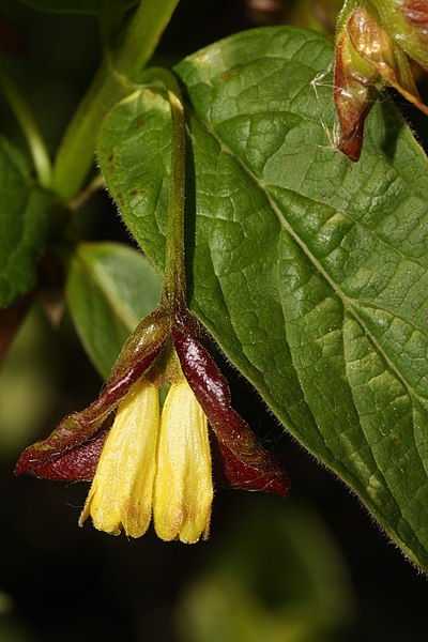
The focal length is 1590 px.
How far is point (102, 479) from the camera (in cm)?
14.3
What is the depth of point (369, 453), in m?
0.15
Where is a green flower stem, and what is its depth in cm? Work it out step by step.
Location: (174, 197)
Opposite edges: (170, 73), (177, 308)
Apparent span = sqrt((177 - 170)^2 + (308 - 73)^2) = 235 px
Physical span: about 2.1 cm
Distance from the camera = focal length * physical span / apparent span = 1590 * 2.1 / 235 = 14.2 cm
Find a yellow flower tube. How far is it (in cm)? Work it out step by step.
Location: (183, 469)
Opposite edges: (183, 379), (183, 541)
Apparent span = 541 - 379 = 162 px
Physical span: about 1.5 cm
Distance from the camera = focal length * physical span / apparent span = 1590 * 1.5 / 162 = 14.7 cm
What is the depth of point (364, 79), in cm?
13.5
